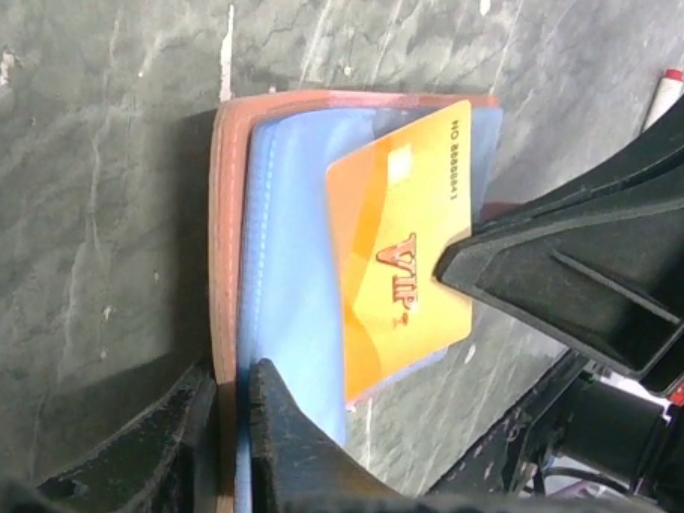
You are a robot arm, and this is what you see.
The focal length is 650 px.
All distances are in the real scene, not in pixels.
Straight-line distance, the spot at [214, 151] to the spot at [450, 146]: 8.4 cm.
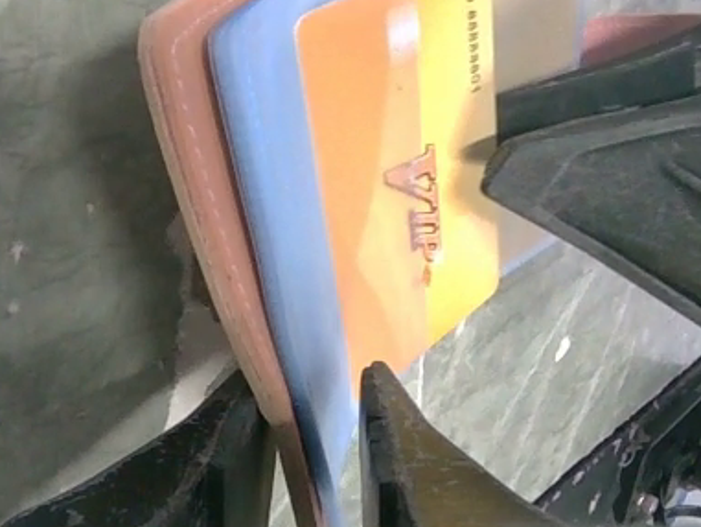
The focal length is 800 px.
Straight-line distance, the spot at [486, 480] to the spot at [576, 220]: 8.9 cm.
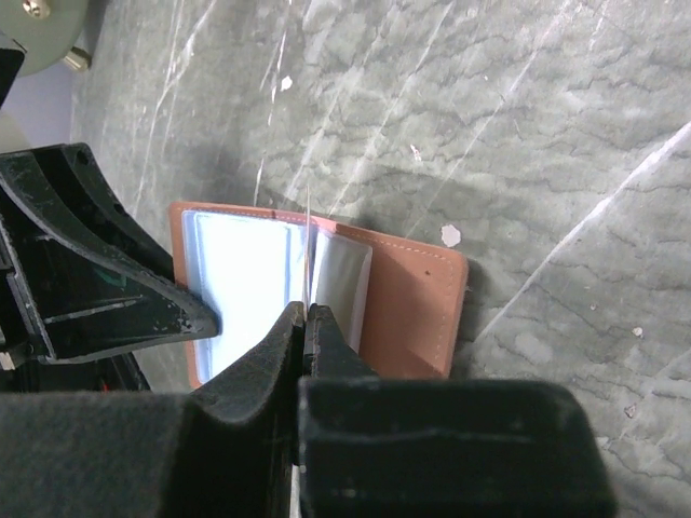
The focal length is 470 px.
Straight-line distance, the spot at [193, 285] to the spot at [393, 199]: 11.7 cm.
